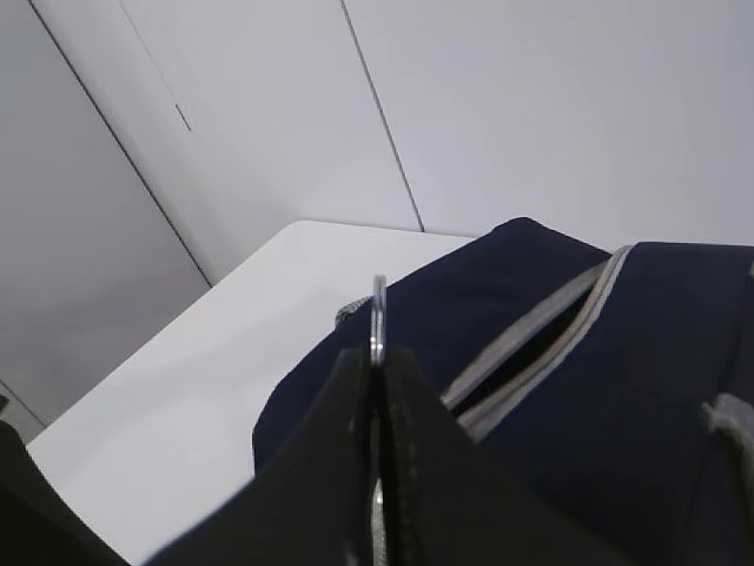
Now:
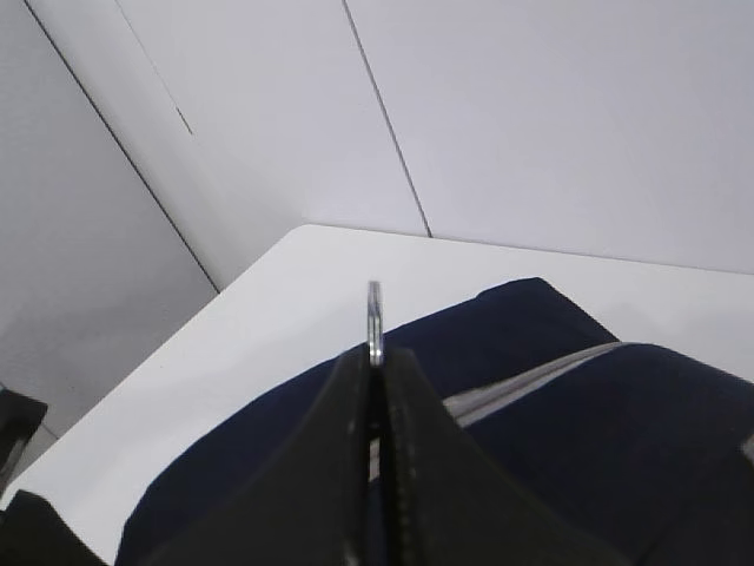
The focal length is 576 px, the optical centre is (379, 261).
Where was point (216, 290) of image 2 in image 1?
[208, 284]
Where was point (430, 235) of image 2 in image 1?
[423, 229]
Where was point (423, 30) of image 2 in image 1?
[420, 25]
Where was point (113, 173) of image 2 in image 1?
[111, 167]
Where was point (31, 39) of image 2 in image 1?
[34, 31]
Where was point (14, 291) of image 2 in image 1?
[8, 280]
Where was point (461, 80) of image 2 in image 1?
[456, 76]
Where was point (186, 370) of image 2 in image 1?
[177, 357]
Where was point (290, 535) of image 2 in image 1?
on the gripper
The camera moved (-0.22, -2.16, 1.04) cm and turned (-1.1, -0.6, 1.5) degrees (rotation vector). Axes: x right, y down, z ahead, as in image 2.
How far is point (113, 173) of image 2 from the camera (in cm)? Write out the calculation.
Same point in image 1: (111, 167)
Lens distortion: small
Without the rotation = (111, 167) rotated by (1.1, 0.6, -1.5) degrees = (115, 163)
Disparity in y = 163 - 173 = -10 px
Pixels from centre = 163 - 261 = -98 px
Depth = (focal length · move down - pixels from centre · move ahead) / disparity = (576 · (-2.16) - (-98) · 1.04) / (-10) = (-1244.16 - (-101.92)) / (-10) = -1142.24 / (-10) = 114.2 cm
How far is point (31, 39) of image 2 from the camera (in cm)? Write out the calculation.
Same point in image 1: (34, 31)
Lens distortion: small
Without the rotation = (34, 31) rotated by (1.1, 0.6, -1.5) degrees = (33, 29)
Disparity in y = 29 - 39 = -10 px
Pixels from centre = 29 - 261 = -232 px
Depth = (focal length · move down - pixels from centre · move ahead) / disparity = (576 · (-2.16) - (-232) · 1.04) / (-10) = (-1244.16 - (-241.28)) / (-10) = -1002.88 / (-10) = 100.3 cm
